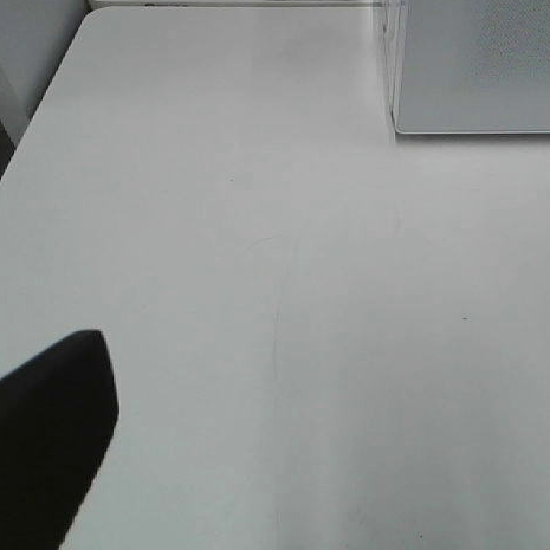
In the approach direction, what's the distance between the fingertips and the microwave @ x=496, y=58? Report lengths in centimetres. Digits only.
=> 39
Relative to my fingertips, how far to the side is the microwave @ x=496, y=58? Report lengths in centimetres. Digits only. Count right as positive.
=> 13
